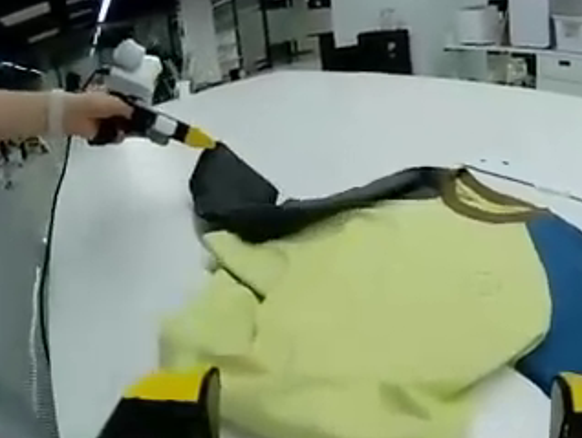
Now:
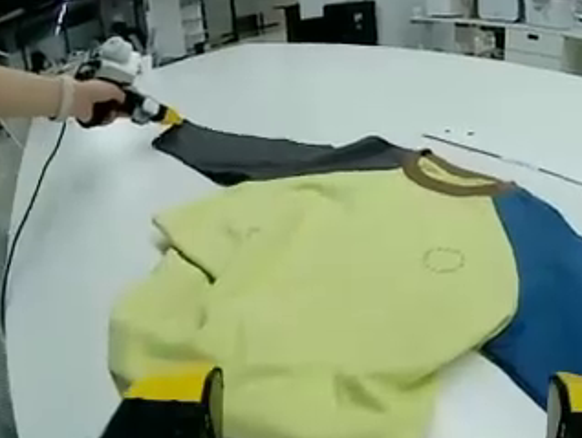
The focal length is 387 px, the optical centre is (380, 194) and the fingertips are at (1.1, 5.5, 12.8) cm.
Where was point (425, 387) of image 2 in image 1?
[464, 398]
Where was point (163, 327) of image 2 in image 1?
[215, 340]
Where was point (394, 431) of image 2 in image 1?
out of view
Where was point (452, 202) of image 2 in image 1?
[489, 229]
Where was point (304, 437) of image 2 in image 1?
out of view
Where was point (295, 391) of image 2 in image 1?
[344, 399]
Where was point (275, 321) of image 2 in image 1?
[323, 337]
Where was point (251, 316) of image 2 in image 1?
[300, 331]
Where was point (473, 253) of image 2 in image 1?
[508, 276]
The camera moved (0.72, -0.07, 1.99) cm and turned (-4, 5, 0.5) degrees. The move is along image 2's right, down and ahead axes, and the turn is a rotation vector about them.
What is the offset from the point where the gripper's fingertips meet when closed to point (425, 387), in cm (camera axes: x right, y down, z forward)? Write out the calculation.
Same point in image 1: (464, 398)
Lens distortion: too large to triangulate
Estimated depth: about 19.0 cm
Right of the camera: about 2.4 cm
Down from the camera: about 10.4 cm
From the fingertips = (right, down, depth) - fingertips = (2.4, 10.4, 19.0) - (1.1, 5.5, 12.8) = (1.3, 4.9, 6.2) cm
Would the fingertips close on that exact spot? no
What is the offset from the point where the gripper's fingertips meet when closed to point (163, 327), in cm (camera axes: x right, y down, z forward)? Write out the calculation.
Same point in image 1: (215, 340)
Lens distortion: too large to triangulate
Estimated depth: about 20.9 cm
Right of the camera: about -13.9 cm
Down from the camera: about 8.5 cm
From the fingertips = (right, down, depth) - fingertips = (-13.9, 8.5, 20.9) - (1.1, 5.5, 12.8) = (-15.0, 3.0, 8.1) cm
Would the fingertips close on that exact spot? no
